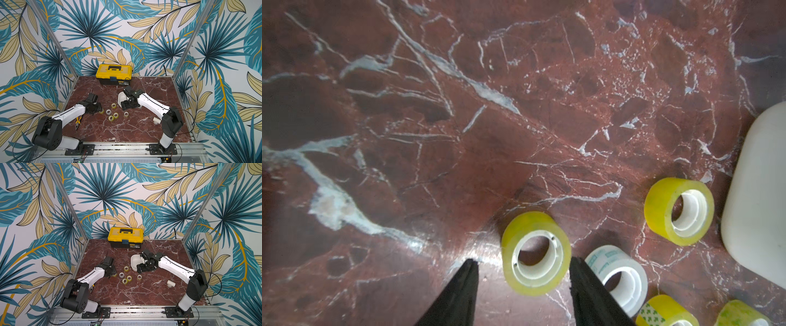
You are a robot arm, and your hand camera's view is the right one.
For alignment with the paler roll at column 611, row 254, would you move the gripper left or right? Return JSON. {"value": "right"}
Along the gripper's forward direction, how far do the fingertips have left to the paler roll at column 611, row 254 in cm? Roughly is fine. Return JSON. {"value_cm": 3}
